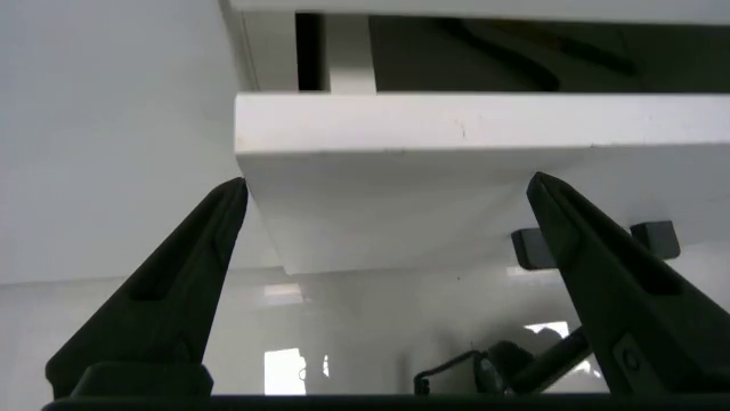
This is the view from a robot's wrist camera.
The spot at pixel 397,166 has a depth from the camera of 111 mm.
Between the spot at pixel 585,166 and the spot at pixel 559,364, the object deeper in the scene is the spot at pixel 559,364.
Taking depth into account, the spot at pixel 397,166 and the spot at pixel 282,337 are 491 mm apart.
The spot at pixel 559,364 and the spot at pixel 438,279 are 222 mm apart.
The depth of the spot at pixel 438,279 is 599 mm.
